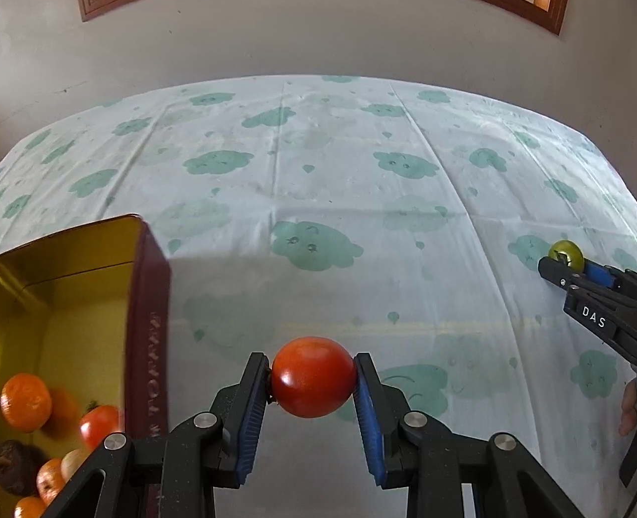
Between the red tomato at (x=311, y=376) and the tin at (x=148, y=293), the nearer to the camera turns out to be the red tomato.
